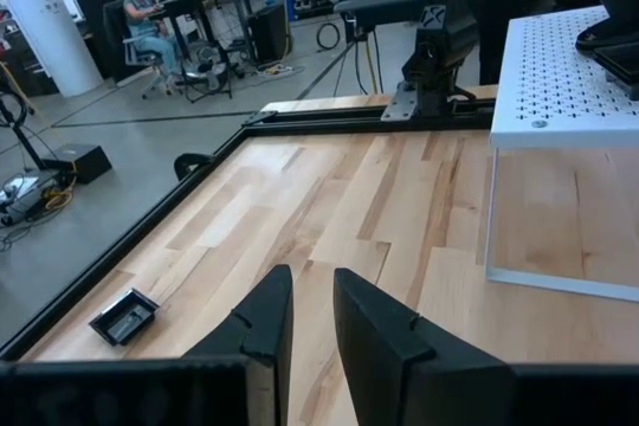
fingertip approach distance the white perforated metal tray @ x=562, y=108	7.7 in
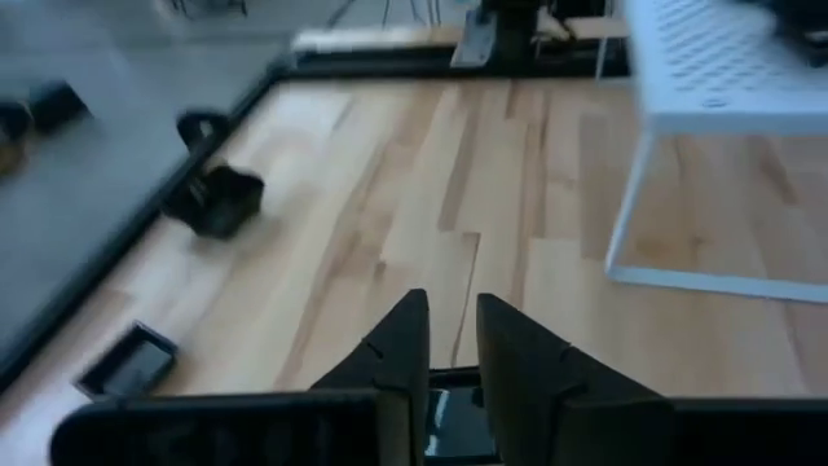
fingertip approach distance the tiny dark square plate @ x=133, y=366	7.4 in
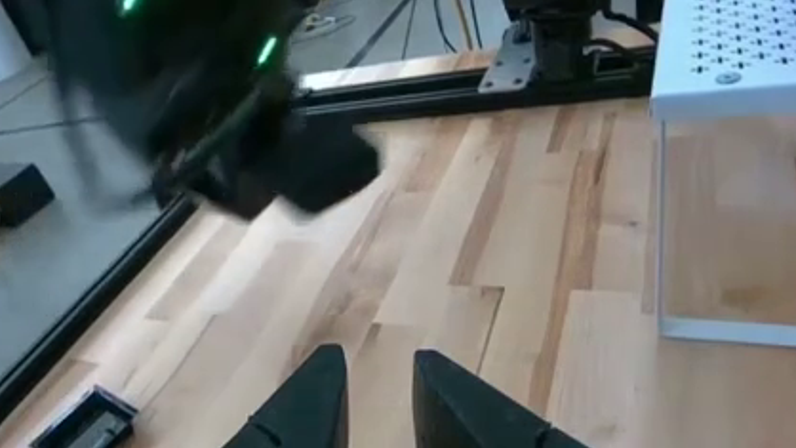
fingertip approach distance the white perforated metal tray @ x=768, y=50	7.9 in
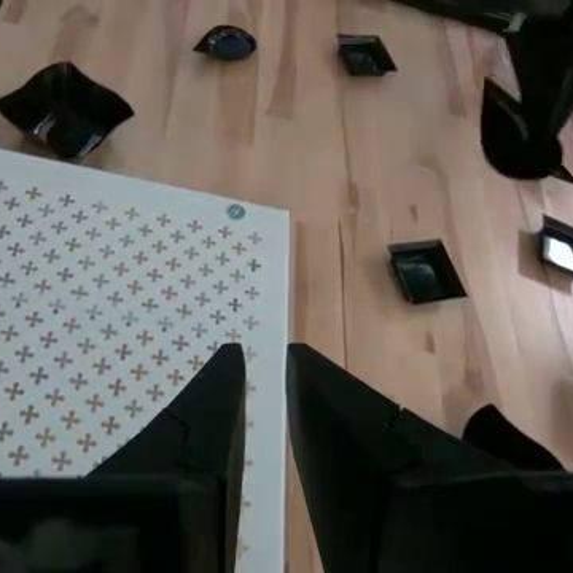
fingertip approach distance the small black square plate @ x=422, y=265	14.5 in
